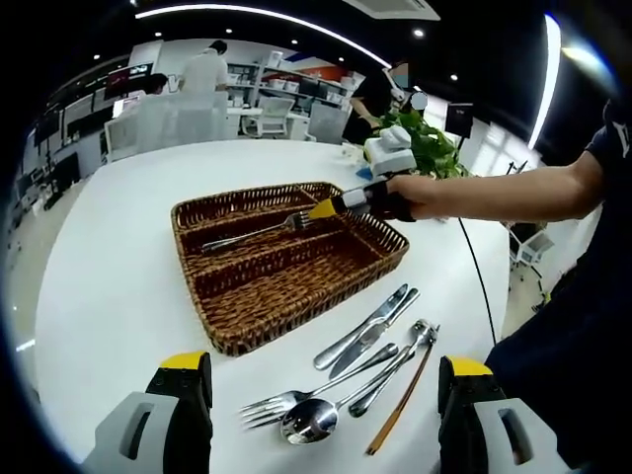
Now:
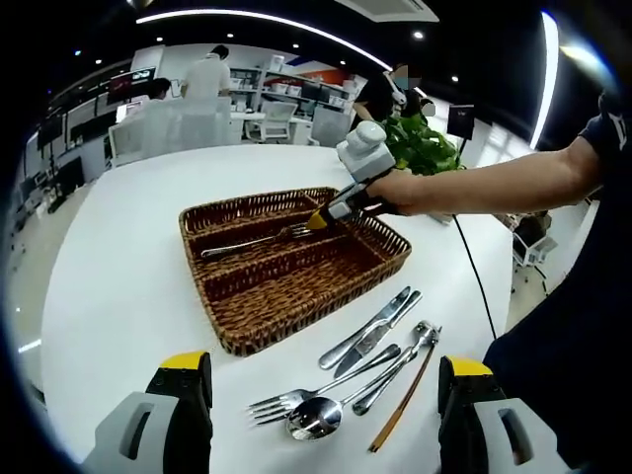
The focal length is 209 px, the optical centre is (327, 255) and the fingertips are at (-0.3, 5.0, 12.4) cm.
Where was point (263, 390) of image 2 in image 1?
[256, 392]
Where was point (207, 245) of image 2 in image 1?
[200, 240]
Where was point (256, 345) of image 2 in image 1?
[248, 344]
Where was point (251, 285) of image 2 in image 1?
[243, 282]
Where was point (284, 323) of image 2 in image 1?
[278, 321]
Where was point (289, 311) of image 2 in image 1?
[283, 309]
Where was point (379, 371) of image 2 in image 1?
[376, 371]
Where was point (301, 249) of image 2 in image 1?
[296, 244]
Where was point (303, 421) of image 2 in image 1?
[297, 425]
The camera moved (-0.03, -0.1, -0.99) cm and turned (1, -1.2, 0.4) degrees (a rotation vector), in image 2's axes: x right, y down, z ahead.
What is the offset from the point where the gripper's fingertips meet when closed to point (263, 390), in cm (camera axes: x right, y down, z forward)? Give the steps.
Match in image 1: (256, 392)
Lens distortion: too large to triangulate
Depth by eye ≈ 17.4 cm
Right of the camera ≈ -6.6 cm
Down from the camera ≈ 13.9 cm
Offset = (right, down, depth) - fingertips = (-6.6, 13.9, 17.4) - (-0.3, 5.0, 12.4) = (-6.3, 8.9, 5.0) cm
Would closing now pinch that exact spot? no
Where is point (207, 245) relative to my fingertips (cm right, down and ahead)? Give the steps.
Match in image 1: (200, 240)
Lens distortion: too large to triangulate
Depth by eye ≈ 27.1 cm
Right of the camera ≈ -17.6 cm
Down from the camera ≈ -1.5 cm
Offset = (right, down, depth) - fingertips = (-17.6, -1.5, 27.1) - (-0.3, 5.0, 12.4) = (-17.3, -6.5, 14.7) cm
Would closing now pinch that exact spot? no
